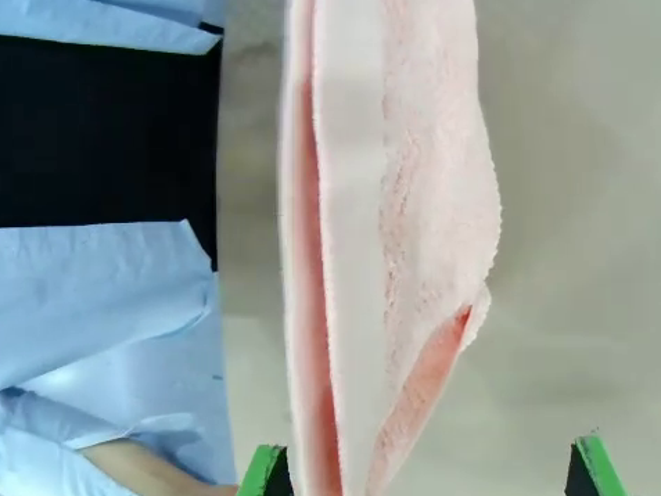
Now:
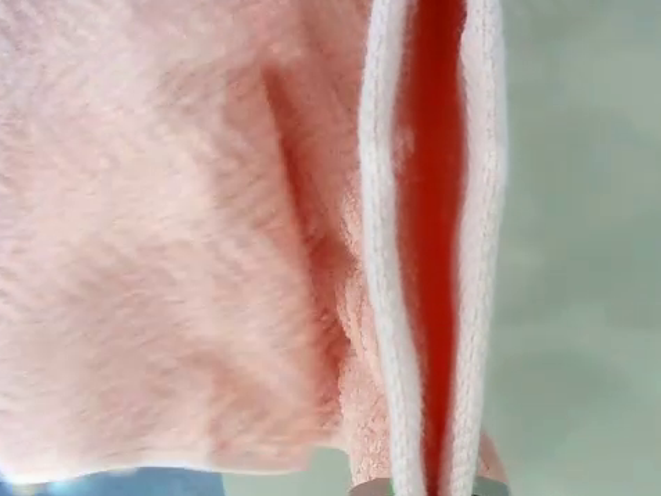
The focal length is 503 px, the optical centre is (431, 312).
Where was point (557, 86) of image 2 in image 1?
[526, 122]
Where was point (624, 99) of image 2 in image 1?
[587, 129]
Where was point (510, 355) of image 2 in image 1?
[491, 364]
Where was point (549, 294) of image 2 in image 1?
[524, 308]
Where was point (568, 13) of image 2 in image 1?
[535, 54]
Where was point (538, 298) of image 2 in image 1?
[514, 312]
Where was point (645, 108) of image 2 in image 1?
[606, 137]
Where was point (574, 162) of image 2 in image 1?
[542, 189]
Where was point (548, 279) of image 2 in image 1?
[522, 294]
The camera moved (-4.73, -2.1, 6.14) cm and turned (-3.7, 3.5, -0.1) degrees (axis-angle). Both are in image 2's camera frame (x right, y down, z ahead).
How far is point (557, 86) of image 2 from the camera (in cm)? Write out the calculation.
In image 1: (526, 122)
Lens distortion: too large to triangulate
Depth ≈ 42.7 cm
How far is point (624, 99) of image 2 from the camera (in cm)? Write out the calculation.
In image 1: (587, 129)
Lens distortion: too large to triangulate
Depth ≈ 41.9 cm
